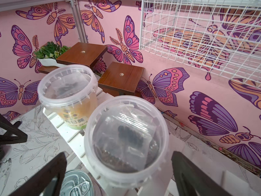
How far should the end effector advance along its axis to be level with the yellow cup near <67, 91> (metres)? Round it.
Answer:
Roughly 0.06 metres.
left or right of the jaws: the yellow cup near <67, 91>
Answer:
Left!
